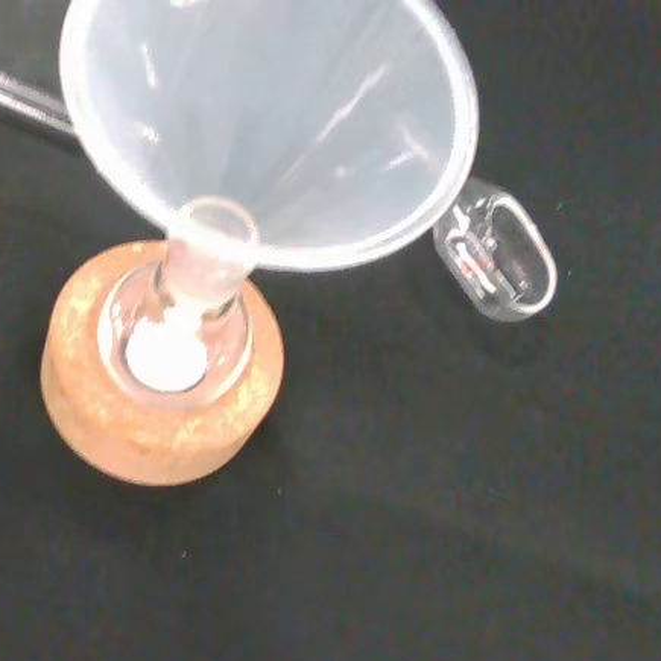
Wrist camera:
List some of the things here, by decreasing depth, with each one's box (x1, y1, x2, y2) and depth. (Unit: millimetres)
- clear glass stopper: [435, 178, 558, 322], 391 mm
- clear glass tube: [97, 198, 258, 410], 288 mm
- round cork stand: [41, 242, 284, 486], 287 mm

